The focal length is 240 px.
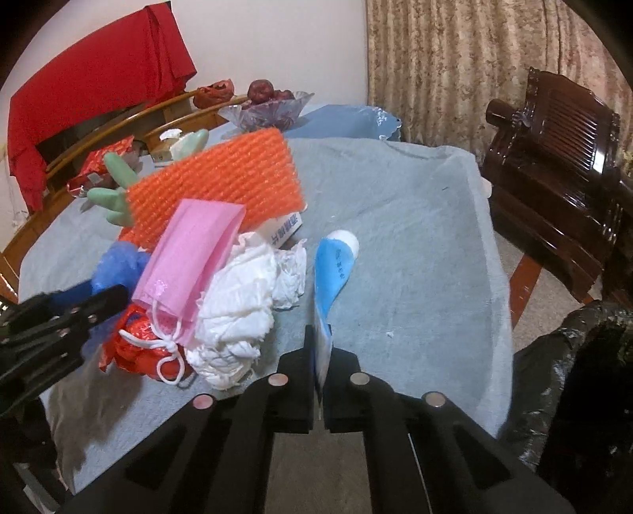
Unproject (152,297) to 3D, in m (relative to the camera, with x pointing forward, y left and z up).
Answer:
(0.102, 0.083, -0.014)

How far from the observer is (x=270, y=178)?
15.8 cm

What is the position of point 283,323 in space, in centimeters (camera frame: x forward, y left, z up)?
(16.0, 2.2, -3.6)

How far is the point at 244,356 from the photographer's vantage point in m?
0.097

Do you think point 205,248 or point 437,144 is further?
point 437,144

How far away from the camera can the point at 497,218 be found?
934 millimetres

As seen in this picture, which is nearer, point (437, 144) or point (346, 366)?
point (346, 366)

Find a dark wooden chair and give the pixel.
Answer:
(554, 158)

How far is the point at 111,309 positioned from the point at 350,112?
816 millimetres

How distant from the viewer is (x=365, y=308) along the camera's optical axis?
16.2 centimetres

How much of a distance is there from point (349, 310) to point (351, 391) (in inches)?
3.57

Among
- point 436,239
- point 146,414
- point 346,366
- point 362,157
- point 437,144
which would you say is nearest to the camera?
point 346,366

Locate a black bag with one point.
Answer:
(573, 375)

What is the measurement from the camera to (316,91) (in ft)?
5.491

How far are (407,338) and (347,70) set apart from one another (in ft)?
7.996

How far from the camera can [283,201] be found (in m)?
0.164

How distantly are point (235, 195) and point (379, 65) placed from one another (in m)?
2.495

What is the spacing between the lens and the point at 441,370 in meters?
0.121

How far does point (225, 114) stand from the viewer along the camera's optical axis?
0.522 m
